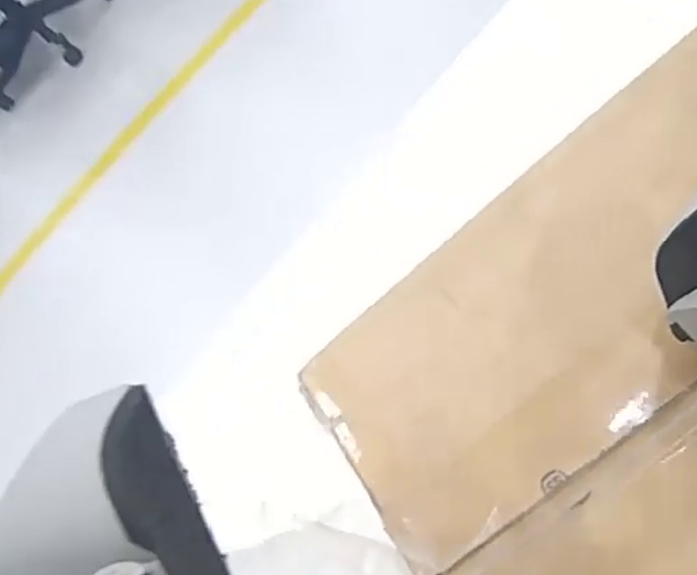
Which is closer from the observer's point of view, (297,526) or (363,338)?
(363,338)

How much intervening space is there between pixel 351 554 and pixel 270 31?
81.41 inches

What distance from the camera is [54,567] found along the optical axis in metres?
0.084

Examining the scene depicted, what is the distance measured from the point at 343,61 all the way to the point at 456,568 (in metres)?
1.876

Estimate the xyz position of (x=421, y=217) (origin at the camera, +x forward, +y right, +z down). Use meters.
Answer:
(0.536, 0.059, -0.056)

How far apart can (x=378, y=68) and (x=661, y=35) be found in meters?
1.400

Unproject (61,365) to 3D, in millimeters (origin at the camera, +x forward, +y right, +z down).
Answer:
(1847, -757, 213)

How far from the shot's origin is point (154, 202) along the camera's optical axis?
2.039 m

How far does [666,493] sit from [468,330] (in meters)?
0.102

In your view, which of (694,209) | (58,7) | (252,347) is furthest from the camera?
(58,7)

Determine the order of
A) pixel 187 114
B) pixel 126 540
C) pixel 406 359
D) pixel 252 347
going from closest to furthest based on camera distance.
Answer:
1. pixel 126 540
2. pixel 406 359
3. pixel 252 347
4. pixel 187 114

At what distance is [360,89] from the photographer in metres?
1.829

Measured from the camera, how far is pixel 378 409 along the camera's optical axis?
0.855 ft

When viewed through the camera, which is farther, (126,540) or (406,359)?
(406,359)

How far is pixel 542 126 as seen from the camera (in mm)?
518

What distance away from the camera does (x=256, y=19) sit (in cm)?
232.1

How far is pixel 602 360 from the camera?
8.78 inches

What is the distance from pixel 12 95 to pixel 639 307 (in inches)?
126.52

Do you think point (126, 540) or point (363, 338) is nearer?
point (126, 540)

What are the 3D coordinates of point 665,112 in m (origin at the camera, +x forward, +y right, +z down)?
(0.265, 0.129, -0.073)

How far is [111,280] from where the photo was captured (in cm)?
193.7

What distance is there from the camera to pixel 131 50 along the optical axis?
2644 mm

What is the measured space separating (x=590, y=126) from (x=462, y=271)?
0.278 feet
